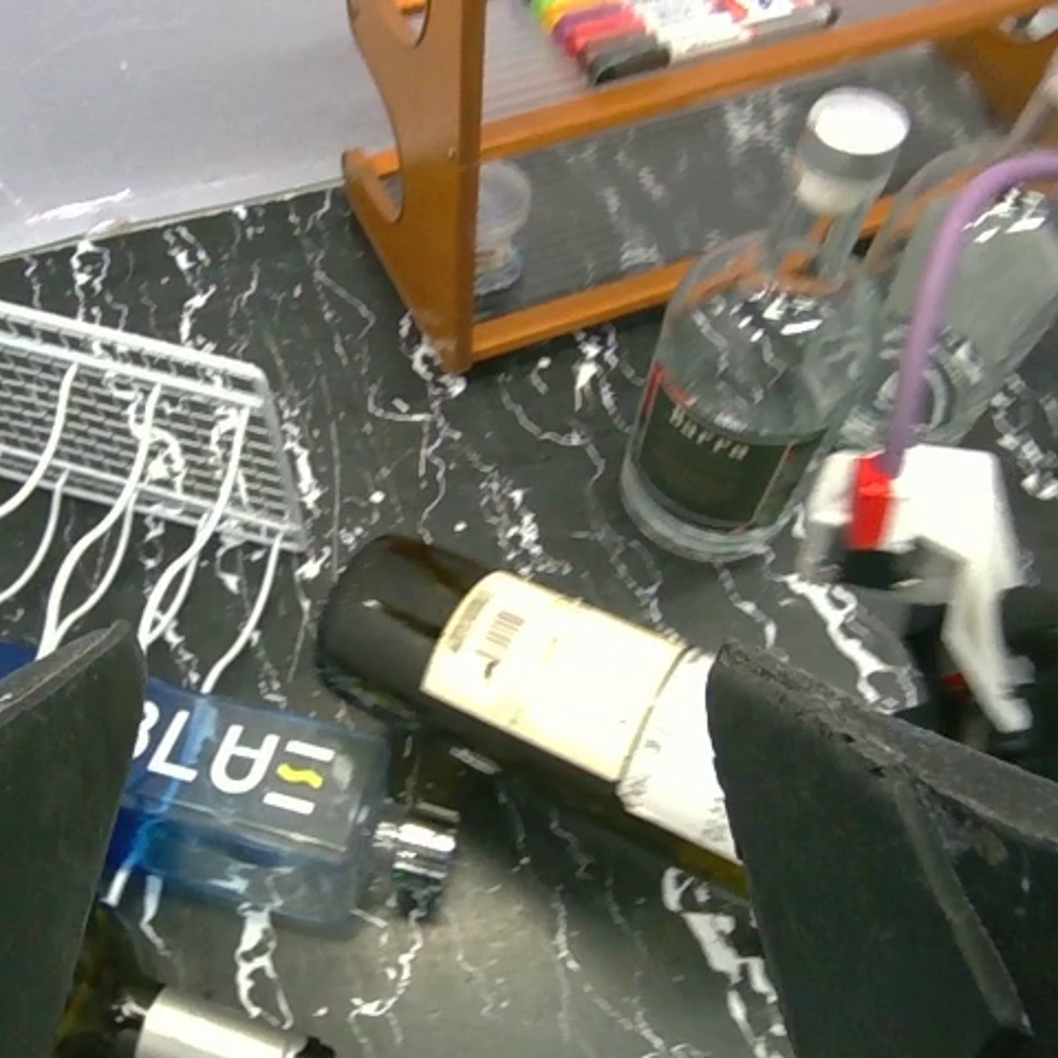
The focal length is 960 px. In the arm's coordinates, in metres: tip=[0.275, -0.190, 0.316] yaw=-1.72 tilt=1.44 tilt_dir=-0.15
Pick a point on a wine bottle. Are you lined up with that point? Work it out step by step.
Wine bottle: pixel (479, 660)
Going straight down, the gripper lands at: (410, 956)
Gap right in the image ≈ 0.023 m
Gap up in the image ≈ 0.080 m
Image right, in the arm's axes = (cos(yaw), sin(yaw)) = (cos(-1.72), sin(-1.72)) = (-0.149, -0.989)
Image up, in the arm's axes = (-sin(yaw), cos(yaw)) = (0.989, -0.149)
Move = gap right · image right + gap up · image up = 0.023 · (-0.149, -0.989) + 0.080 · (0.989, -0.149) = (0.076, -0.035) m
Target = tip + move = (0.275, -0.190) + (0.076, -0.035) = (0.351, -0.225) m
Length of the move = √(0.076² + (-0.035)²) = 0.084 m
Lined up (within 0.02 m)? 0.084 ≥ 0.02, so no
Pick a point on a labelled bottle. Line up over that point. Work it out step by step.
Labelled bottle: pixel (770, 318)
Going straight down, the gripper lands at: (410, 956)
Gap right in the image ≈ 0.142 m
Gap up in the image ≈ 0.215 m
Image right, in the arm's axes = (cos(yaw), sin(yaw)) = (cos(-1.72), sin(-1.72)) = (-0.149, -0.989)
Image up, in the arm's axes = (-sin(yaw), cos(yaw)) = (0.989, -0.149)
Move = gap right · image right + gap up · image up = 0.142 · (-0.149, -0.989) + 0.215 · (0.989, -0.149) = (0.191, -0.172) m
Target = tip + move = (0.275, -0.190) + (0.191, -0.172) = (0.466, -0.362) m
Length of the move = √(0.191² + (-0.172)²) = 0.257 m
Lined up before the move (within 0.02 m)? 0.257 ≥ 0.02, so no
